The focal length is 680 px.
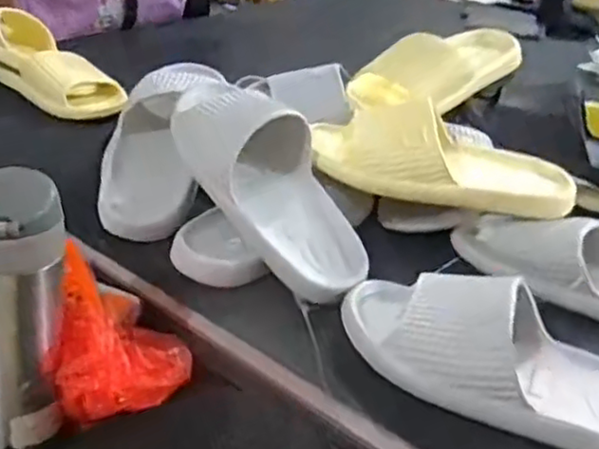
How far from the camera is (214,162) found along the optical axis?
625mm

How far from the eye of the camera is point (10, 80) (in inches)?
37.00

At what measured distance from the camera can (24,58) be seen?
0.90 m

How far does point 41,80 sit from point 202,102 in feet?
1.14

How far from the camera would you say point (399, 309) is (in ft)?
1.68

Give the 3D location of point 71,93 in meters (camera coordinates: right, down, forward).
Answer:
(-0.298, -0.171, 0.877)

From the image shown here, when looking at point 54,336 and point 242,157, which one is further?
point 242,157

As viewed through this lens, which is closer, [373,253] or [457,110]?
[373,253]

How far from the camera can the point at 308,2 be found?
1.76m

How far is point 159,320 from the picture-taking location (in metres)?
0.57

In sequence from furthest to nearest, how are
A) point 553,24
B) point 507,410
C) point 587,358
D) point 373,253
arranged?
point 553,24
point 373,253
point 587,358
point 507,410

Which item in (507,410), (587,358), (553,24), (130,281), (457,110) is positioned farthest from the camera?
(553,24)

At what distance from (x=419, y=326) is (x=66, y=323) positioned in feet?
0.83

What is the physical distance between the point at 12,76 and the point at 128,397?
2.071 ft

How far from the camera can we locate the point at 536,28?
64.08 inches

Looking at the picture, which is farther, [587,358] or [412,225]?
[412,225]

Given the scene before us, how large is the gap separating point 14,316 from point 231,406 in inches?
6.47

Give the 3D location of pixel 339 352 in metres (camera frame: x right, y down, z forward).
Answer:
(0.032, 0.103, 0.561)

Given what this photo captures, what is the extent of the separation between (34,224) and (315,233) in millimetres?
251

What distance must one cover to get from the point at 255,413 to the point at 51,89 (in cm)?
56.9

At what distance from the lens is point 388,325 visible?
0.51 m

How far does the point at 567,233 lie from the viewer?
0.62 metres

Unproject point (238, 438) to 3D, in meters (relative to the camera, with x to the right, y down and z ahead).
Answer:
(-0.043, 0.150, 0.491)
